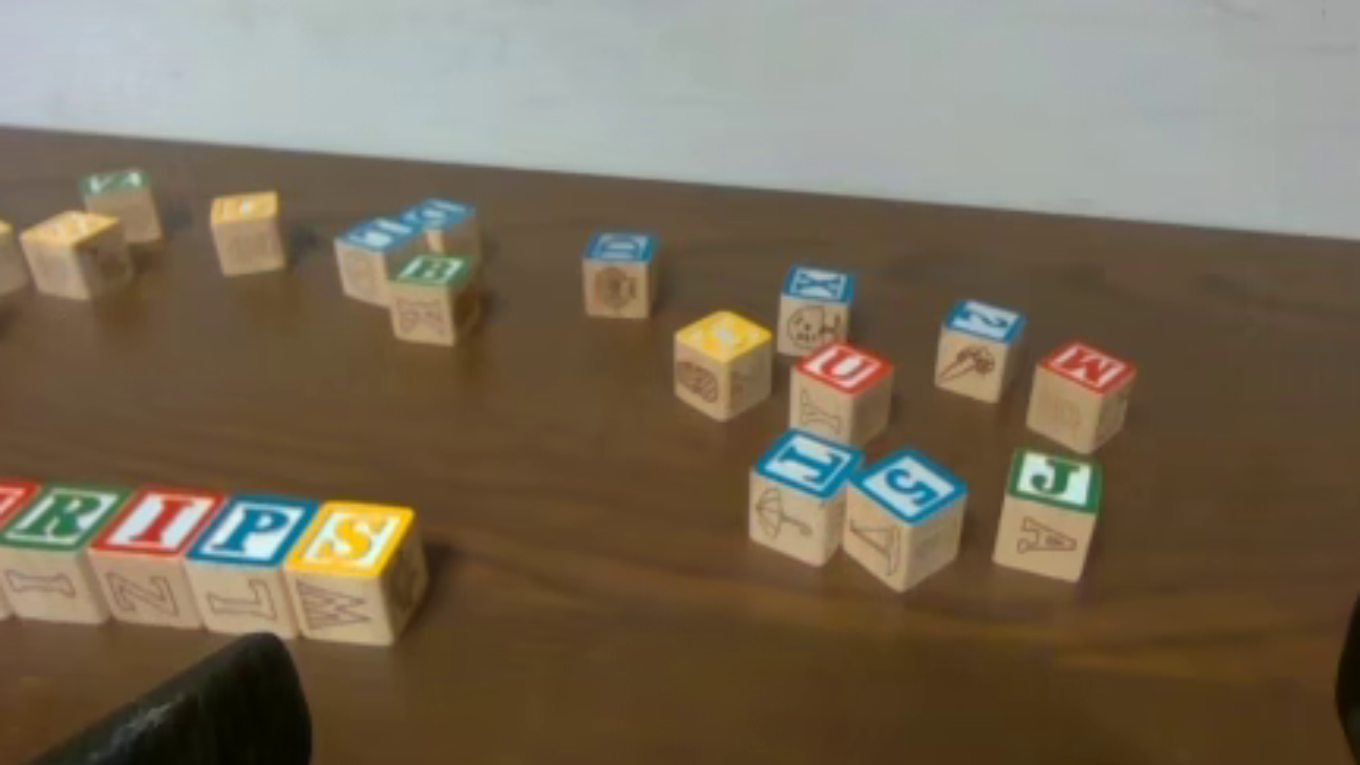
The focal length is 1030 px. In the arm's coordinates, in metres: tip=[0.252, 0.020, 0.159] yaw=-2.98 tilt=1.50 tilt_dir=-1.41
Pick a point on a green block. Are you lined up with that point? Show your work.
Green block: pixel (1059, 480)
Spot straight below the gripper: below the image
Error right in the image ≈ 0.096 m
Error up in the image ≈ 0.216 m
Image right, in the arm's axes = (cos(yaw), sin(yaw)) = (cos(-2.98), sin(-2.98)) = (-0.987, -0.161)
Image up, in the arm's axes = (-sin(yaw), cos(yaw)) = (0.161, -0.987)
Move = error right × image right + error up × image up = 0.096 × (-0.987, -0.161) + 0.216 × (0.161, -0.987) = (-0.060, -0.229) m
Goal = tip + move = (0.252, 0.020) + (-0.060, -0.229) = (0.192, -0.209) m
Length of the move = √((-0.060)² + (-0.229)²) = 0.237 m
Lined up (within 0.02 m)? 0.237 ≥ 0.02, so no
